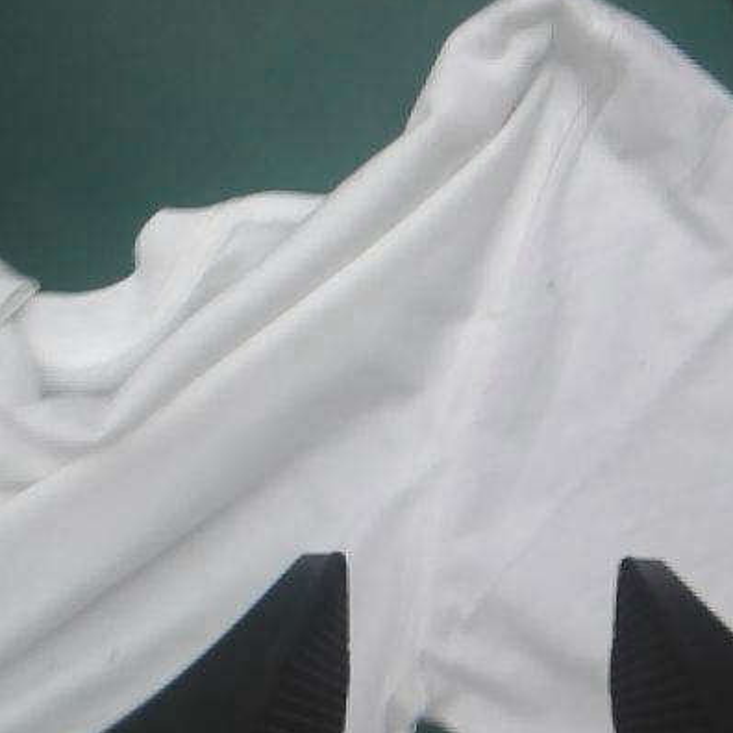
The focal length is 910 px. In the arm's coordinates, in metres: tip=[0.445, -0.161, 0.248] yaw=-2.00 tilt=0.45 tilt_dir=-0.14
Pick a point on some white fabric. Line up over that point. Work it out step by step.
White fabric: pixel (572, 335)
Spot straight below the gripper: (544, 519)
Gap right in the image ≈ 0.008 m
Gap up in the image ≈ 0.057 m
Image right, in the arm's axes = (cos(yaw), sin(yaw)) = (cos(-2.00), sin(-2.00)) = (-0.416, -0.909)
Image up, in the arm's axes = (-sin(yaw), cos(yaw)) = (0.909, -0.416)
Move = gap right × image right + gap up × image up = 0.008 × (-0.416, -0.909) + 0.057 × (0.909, -0.416) = (0.048, -0.031) m
New position = tip + move = (0.445, -0.161) + (0.048, -0.031) = (0.493, -0.192) m
Distance to move = √(0.048² + (-0.031)²) = 0.057 m
Lined up before moving (within 0.02 m)? 0.057 ≥ 0.02, so no
